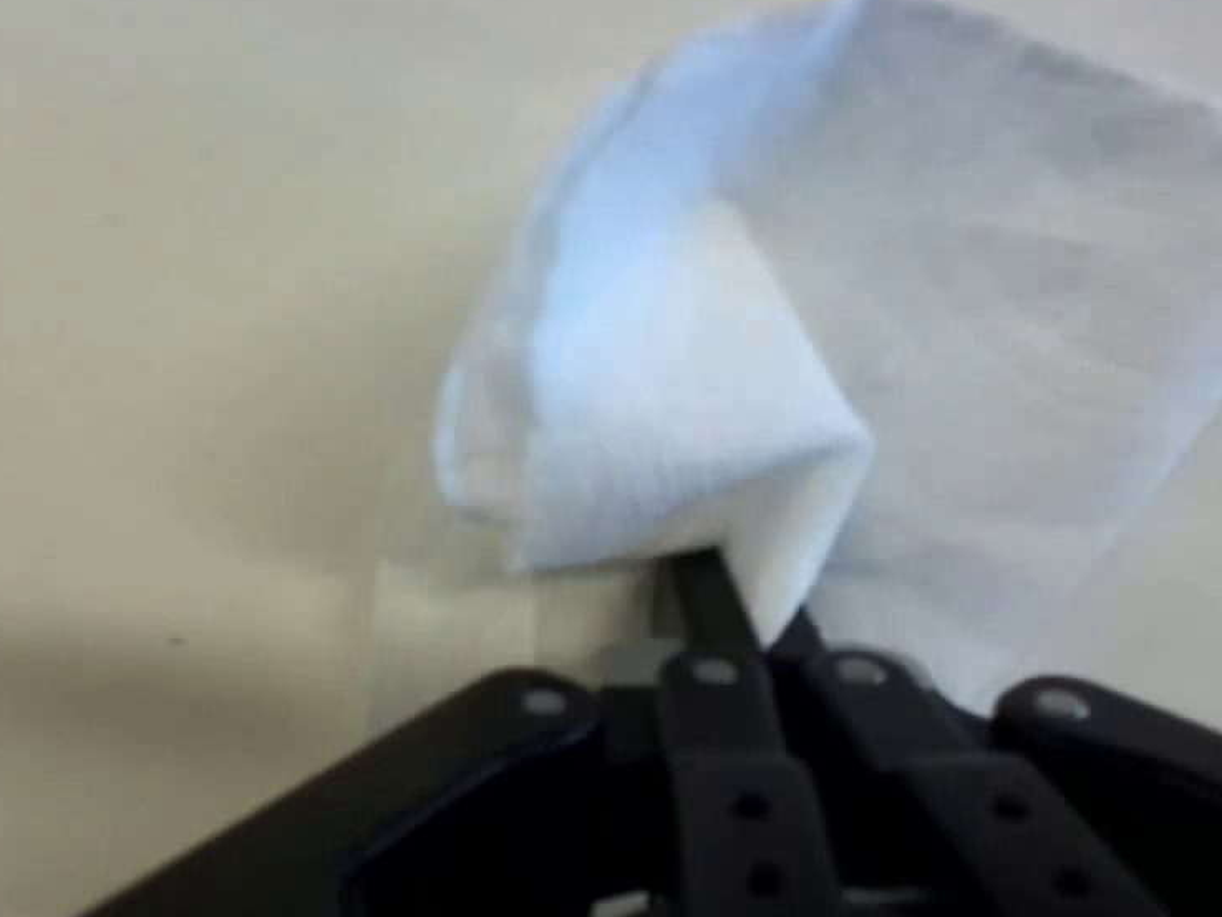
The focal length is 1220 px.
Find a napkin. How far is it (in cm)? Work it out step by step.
Location: (1012, 261)
Opposite edges: (529, 214), (1185, 454)
Size in pixels = sqrt((1185 - 529)^2 + (454 - 214)^2) = 699 px
True size: about 9.9 cm
Distance = focal length * true size / size in pixels = 1220 * 9.9 / 699 = 17.3 cm
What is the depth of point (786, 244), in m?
0.160
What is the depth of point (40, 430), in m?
0.161
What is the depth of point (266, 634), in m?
0.171
